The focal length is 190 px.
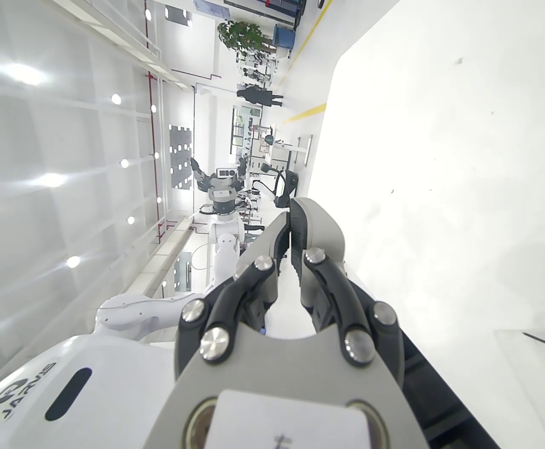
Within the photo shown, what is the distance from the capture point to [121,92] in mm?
5440

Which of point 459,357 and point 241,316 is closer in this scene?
point 241,316

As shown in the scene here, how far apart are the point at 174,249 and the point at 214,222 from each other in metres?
7.647

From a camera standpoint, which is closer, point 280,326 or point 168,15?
point 280,326

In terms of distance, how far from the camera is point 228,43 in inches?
181.59

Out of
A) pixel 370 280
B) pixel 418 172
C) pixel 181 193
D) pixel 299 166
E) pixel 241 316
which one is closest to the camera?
pixel 241 316

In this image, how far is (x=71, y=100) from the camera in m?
4.085

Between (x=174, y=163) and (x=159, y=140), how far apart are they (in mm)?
871

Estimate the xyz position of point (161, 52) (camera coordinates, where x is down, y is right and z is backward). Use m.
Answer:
(-4.925, -3.981, -5.912)

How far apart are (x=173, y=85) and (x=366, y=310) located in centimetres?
875.5

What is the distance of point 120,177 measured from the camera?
18.022 ft

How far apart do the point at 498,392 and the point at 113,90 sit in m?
7.837

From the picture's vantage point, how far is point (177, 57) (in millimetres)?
5998

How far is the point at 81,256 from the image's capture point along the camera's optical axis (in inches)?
176.51

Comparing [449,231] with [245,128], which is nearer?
[449,231]

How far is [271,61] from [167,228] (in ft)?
22.762

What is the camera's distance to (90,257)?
15.409 feet

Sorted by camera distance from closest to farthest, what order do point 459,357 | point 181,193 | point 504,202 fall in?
point 504,202
point 459,357
point 181,193

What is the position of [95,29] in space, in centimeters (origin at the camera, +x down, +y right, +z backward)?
(-415.8, -445.1, -431.7)

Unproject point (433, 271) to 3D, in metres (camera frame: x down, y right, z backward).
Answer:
(0.090, 0.210, -0.276)

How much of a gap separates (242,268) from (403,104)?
430 millimetres

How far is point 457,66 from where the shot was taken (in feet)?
0.889

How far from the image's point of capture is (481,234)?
0.737ft
